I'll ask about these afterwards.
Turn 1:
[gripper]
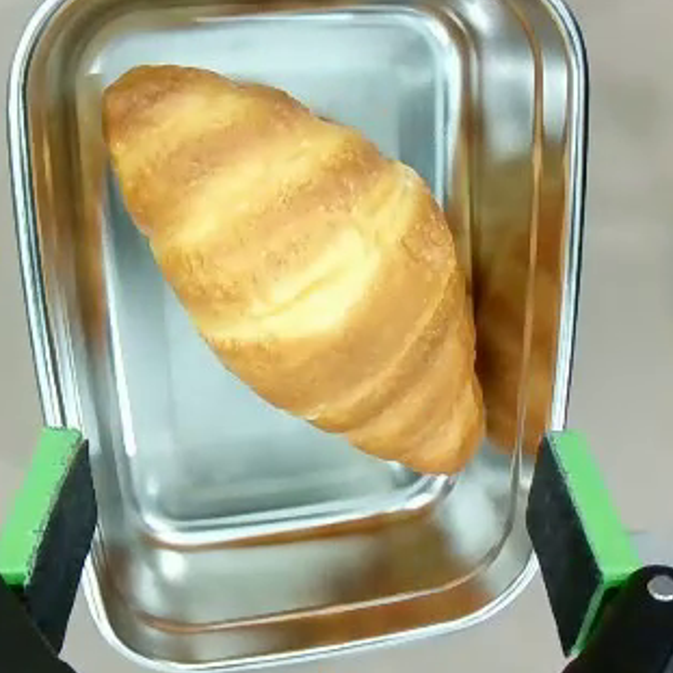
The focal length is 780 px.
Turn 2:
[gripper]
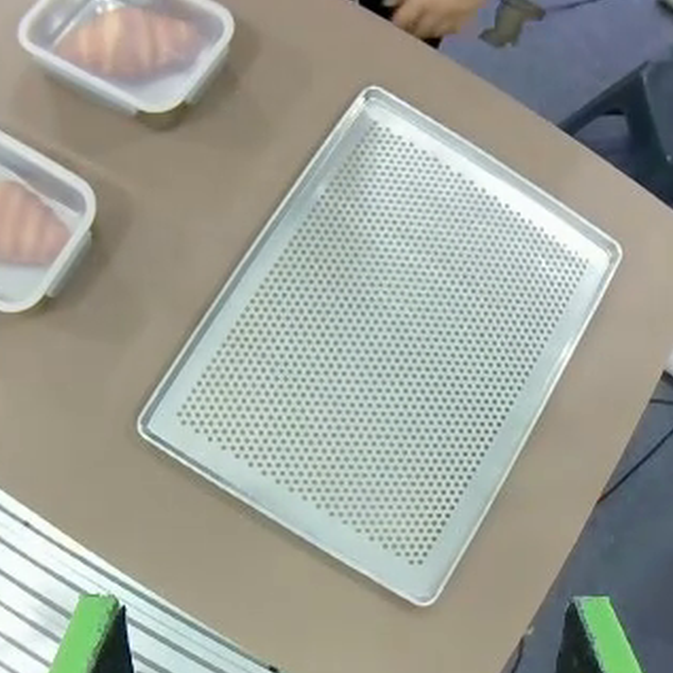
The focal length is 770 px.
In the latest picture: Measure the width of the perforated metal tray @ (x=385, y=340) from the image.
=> Approximately 31.0 cm
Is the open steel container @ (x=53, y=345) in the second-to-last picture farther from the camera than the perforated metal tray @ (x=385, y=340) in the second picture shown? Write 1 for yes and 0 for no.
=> 0
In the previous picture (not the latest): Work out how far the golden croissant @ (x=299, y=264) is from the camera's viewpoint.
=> Approximately 17.7 cm
